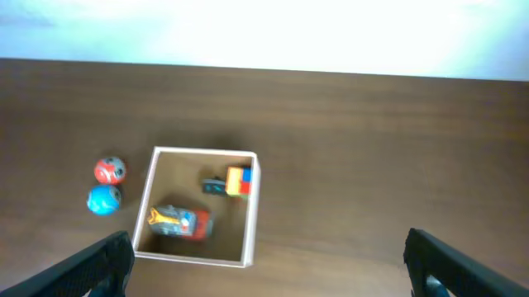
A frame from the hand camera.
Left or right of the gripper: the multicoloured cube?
The multicoloured cube? left.
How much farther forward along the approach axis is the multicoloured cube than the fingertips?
Estimated 37.3 cm.
